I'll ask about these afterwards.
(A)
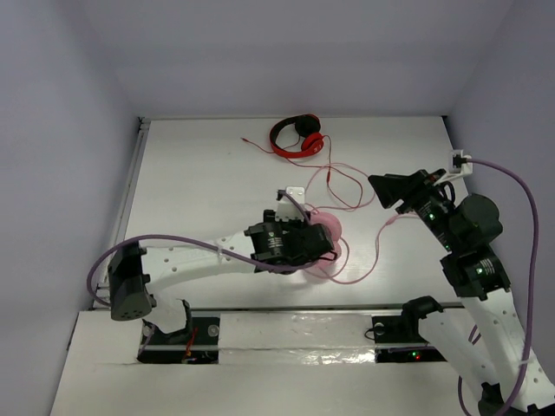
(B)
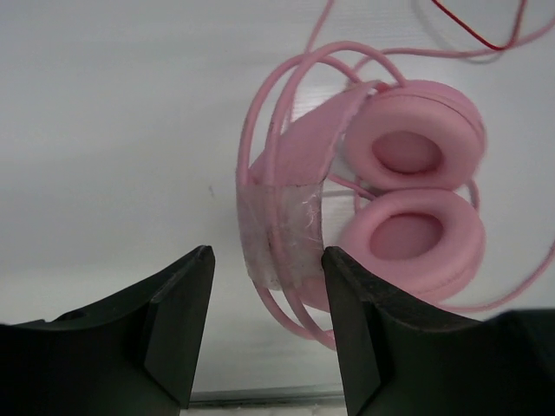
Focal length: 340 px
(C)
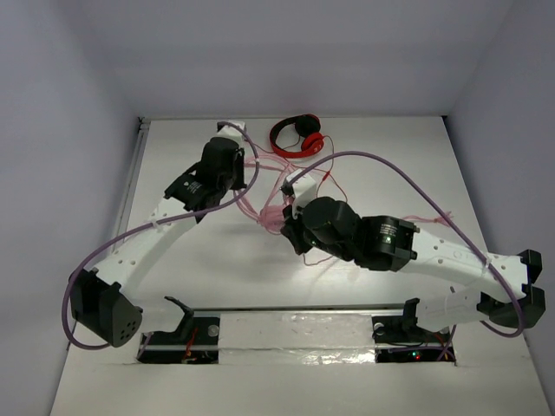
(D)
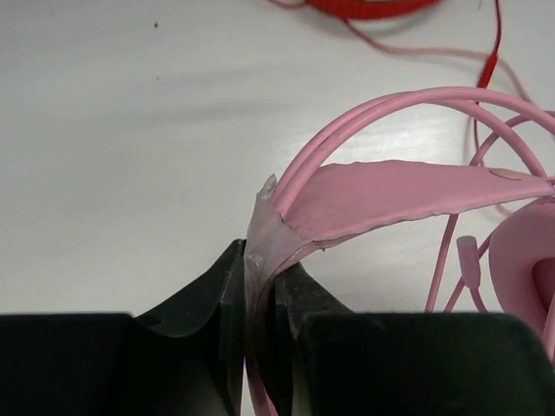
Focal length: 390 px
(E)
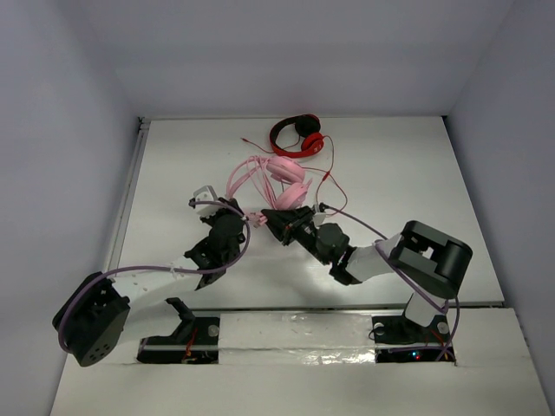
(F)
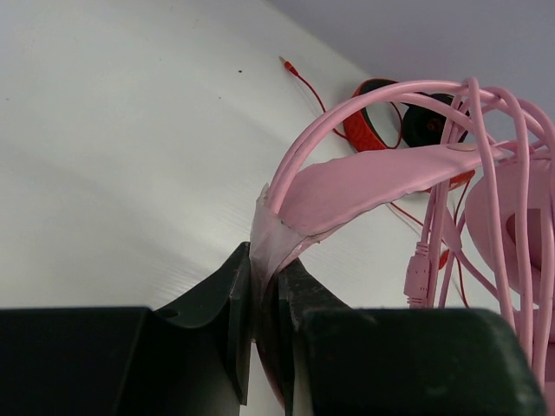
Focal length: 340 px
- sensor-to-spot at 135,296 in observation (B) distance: 8.8 cm.
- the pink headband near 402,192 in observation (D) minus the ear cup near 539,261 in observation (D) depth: -5.5 cm.
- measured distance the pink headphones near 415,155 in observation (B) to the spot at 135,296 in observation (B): 23.4 cm.
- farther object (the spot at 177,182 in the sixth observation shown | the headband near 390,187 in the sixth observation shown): The spot at 177,182 in the sixth observation shown.
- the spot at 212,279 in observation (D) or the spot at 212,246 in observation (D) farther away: The spot at 212,246 in observation (D).
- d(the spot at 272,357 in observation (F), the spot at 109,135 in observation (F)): 25.3 cm.
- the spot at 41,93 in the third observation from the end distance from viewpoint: 37.7 cm.
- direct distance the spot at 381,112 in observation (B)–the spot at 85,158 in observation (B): 27.4 cm.
